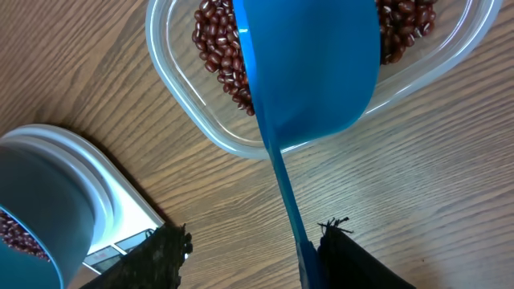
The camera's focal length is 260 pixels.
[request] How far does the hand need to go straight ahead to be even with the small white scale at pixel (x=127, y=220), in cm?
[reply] 15.3 cm
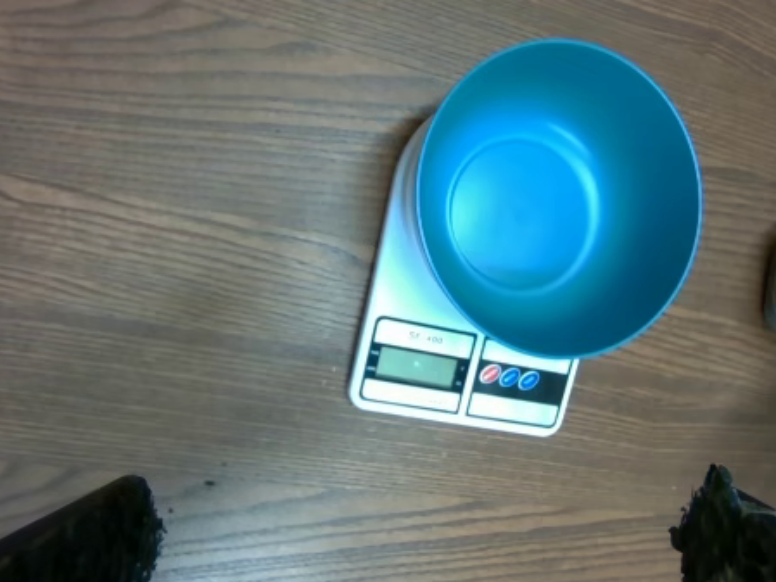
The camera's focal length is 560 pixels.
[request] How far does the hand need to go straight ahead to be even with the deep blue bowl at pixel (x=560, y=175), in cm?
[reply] 29.9 cm
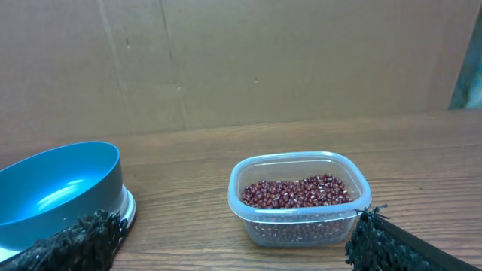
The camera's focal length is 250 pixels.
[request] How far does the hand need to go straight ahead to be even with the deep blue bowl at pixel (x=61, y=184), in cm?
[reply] 23.1 cm
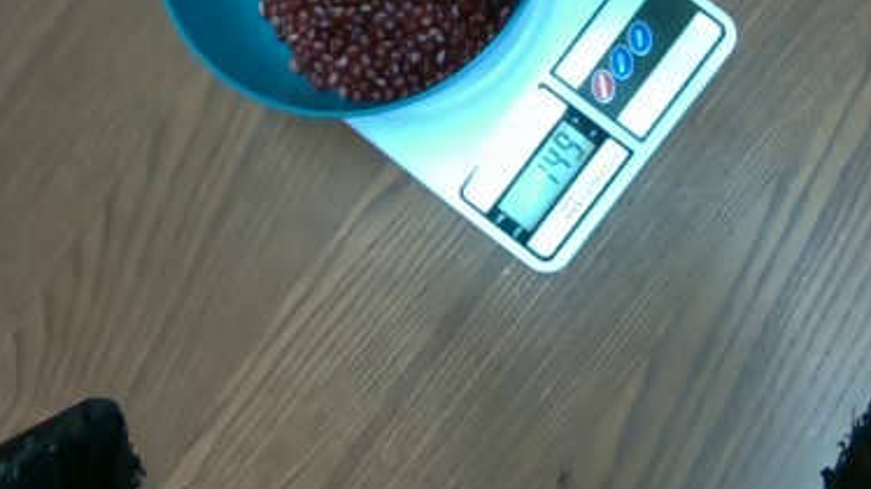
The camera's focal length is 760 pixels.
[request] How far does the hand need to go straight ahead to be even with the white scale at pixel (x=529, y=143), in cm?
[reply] 26.4 cm
